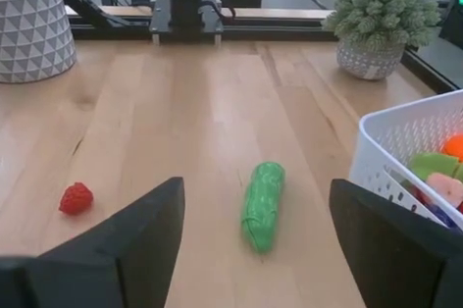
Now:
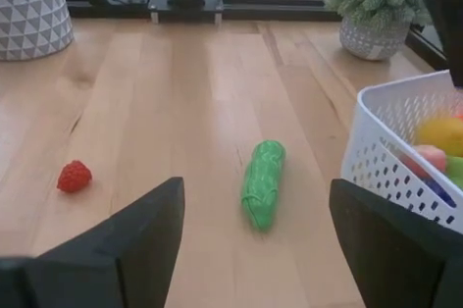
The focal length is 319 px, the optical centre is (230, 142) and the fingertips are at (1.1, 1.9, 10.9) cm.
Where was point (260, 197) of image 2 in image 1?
[260, 219]
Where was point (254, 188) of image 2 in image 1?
[254, 210]
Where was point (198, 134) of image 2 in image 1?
[198, 156]
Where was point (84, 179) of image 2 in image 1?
[86, 202]
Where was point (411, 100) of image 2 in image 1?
[410, 124]
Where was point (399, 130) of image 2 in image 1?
[399, 154]
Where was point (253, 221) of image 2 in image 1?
[253, 243]
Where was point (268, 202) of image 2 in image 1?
[267, 224]
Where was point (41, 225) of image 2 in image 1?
[44, 246]
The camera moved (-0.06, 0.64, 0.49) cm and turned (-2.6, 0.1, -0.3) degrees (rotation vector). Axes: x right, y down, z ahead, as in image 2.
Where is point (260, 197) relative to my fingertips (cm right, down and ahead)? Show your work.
Same point in image 1: (260, 219)
Lens distortion: small
With the camera's turn undone = (260, 219) rotated by (2.6, -0.1, 0.3) degrees = (259, 204)
Disparity in y = 204 − 197 = 7 px, too small to triangulate
Estimated depth ≈ 24.6 cm
Right of the camera = (x − centre x) × depth ÷ focal length = (260 − 230) × 24.6 ÷ 319 = 2.3 cm
Down from the camera = (y − centre y) × depth ÷ focal length = (197 − 142) × 24.6 ÷ 319 = 4.2 cm
Offset = (right, down, depth) − fingertips = (2.3, 4.2, 24.6) − (1.1, 1.9, 10.9) = (1.2, 2.3, 13.7) cm
Between the fingers? no
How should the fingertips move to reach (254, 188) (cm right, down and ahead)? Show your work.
Same point in image 1: (254, 210)
Lens distortion: small
With the camera's turn undone = (254, 210) rotated by (2.6, -0.1, 0.3) degrees = (253, 195)
Disparity in y = 195 − 188 = 7 px, too small to triangulate
Estimated depth ≈ 25.2 cm
Right of the camera = (x − centre x) × depth ÷ focal length = (254 − 230) × 25.2 ÷ 319 = 1.9 cm
Down from the camera = (y − centre y) × depth ÷ focal length = (188 − 142) × 25.2 ÷ 319 = 3.6 cm
Offset = (right, down, depth) − fingertips = (1.9, 3.6, 25.2) − (1.1, 1.9, 10.9) = (0.8, 1.7, 14.3) cm
Between the fingers? no
